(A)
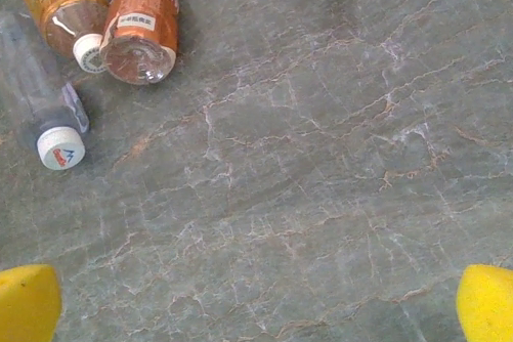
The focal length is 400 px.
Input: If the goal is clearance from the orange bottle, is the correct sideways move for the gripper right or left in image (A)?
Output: right
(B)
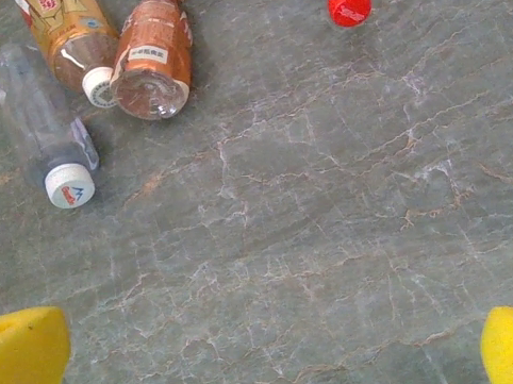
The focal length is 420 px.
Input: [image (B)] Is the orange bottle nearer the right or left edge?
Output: left
